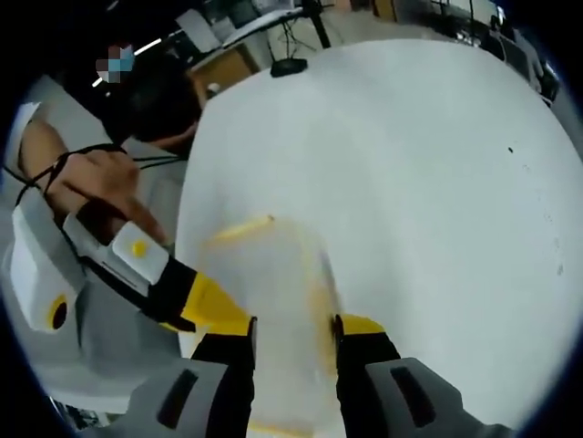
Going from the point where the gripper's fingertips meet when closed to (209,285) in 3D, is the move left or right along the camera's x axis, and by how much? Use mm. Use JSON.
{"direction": "left", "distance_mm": 56}

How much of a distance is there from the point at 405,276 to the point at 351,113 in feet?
0.81

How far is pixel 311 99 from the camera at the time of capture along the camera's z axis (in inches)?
11.97

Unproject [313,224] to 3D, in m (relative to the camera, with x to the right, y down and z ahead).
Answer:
(0.022, 0.000, 0.218)

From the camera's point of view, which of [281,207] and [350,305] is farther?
[281,207]

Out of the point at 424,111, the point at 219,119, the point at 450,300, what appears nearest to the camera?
the point at 450,300

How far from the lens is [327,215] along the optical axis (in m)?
0.22

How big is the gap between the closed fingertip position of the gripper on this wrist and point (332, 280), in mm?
67

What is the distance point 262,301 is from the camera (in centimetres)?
20.6

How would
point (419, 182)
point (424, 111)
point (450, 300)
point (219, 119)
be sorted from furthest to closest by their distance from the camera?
point (219, 119) > point (424, 111) > point (419, 182) > point (450, 300)

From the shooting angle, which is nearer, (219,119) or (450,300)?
(450,300)

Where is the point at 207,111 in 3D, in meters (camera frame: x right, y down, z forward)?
(-0.254, -0.326, 0.453)

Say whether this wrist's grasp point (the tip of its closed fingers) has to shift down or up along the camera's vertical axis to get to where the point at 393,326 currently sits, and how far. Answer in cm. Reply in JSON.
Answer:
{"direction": "down", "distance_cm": 4.4}

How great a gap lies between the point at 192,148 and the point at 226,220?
0.856ft

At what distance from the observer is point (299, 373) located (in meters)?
0.16

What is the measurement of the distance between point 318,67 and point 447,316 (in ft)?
1.74

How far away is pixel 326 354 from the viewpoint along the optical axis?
163mm

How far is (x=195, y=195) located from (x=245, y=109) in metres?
0.22

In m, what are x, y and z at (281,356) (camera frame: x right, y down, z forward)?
(-0.014, 0.146, 0.176)

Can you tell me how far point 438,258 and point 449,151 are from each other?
0.485ft

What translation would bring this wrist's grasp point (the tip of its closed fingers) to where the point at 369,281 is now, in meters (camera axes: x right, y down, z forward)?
(0.063, 0.002, 0.048)

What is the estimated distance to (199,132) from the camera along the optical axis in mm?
411

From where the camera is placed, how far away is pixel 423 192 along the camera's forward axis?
0.18m

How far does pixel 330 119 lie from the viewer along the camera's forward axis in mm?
268

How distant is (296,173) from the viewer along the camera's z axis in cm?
25.1
